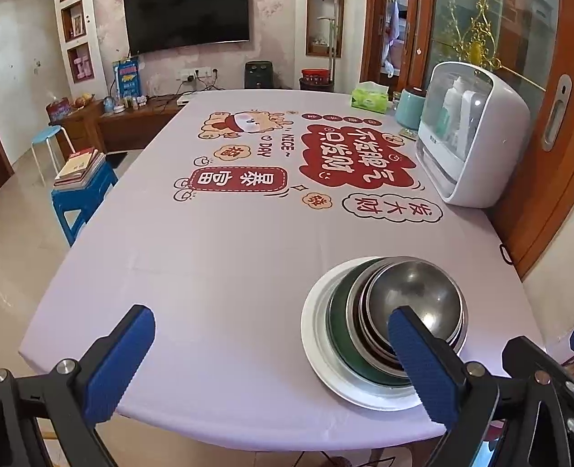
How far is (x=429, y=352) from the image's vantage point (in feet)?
0.263

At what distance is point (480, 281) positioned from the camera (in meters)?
0.401

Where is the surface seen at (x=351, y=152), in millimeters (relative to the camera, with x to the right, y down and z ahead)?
(168, -207, 681)

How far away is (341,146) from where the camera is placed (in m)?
0.701

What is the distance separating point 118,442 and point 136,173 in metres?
0.994

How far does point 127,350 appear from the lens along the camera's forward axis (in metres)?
0.081

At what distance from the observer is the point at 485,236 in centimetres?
48.3

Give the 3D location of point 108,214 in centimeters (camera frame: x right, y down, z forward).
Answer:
(-36.2, -3.8, 48.6)

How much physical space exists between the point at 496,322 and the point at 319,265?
31.9 cm

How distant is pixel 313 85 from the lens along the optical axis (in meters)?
1.804

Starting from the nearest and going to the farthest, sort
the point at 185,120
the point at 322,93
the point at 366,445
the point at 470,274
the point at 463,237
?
1. the point at 366,445
2. the point at 470,274
3. the point at 463,237
4. the point at 185,120
5. the point at 322,93

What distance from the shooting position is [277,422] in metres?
0.257

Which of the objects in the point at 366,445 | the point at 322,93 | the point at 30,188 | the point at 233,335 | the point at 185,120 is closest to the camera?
the point at 366,445

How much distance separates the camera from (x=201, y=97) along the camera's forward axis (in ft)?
3.255

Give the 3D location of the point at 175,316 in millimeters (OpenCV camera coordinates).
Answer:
(-149, 113, 345)

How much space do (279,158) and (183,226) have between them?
29.1 cm

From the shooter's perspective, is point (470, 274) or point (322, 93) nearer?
point (470, 274)

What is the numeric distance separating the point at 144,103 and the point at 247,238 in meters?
2.286

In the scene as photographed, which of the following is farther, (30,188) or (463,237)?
(30,188)

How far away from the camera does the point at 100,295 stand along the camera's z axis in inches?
13.86

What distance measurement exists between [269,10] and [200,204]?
205.4cm

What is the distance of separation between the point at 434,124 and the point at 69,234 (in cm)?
160.1

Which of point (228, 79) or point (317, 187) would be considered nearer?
point (317, 187)
